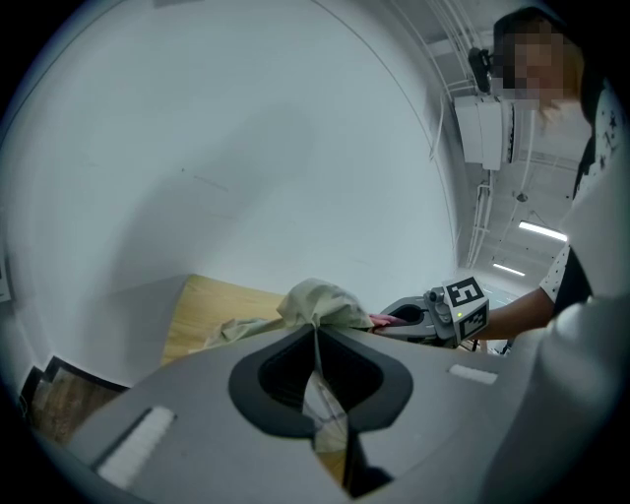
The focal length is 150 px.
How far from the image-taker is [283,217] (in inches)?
17.90

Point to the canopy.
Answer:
[321, 299]

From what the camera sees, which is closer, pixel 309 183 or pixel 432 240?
pixel 309 183

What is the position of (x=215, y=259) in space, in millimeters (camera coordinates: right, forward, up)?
(-284, 372, -23)

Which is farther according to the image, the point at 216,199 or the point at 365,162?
the point at 365,162

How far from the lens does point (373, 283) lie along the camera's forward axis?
85.4 centimetres

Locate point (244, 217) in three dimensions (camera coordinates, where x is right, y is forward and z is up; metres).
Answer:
(-0.202, 0.391, 0.097)

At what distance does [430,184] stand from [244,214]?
1473 millimetres

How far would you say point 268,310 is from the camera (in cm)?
36.9

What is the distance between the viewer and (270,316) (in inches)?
13.64

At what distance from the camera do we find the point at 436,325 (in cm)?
18.3

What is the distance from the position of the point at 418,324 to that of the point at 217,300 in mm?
410

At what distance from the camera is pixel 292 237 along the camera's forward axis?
49.1 centimetres

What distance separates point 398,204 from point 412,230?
34.3 cm

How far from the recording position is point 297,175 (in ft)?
1.460

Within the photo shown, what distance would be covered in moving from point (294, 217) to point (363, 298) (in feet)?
2.110

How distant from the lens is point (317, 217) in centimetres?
52.3

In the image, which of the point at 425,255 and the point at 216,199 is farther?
the point at 425,255
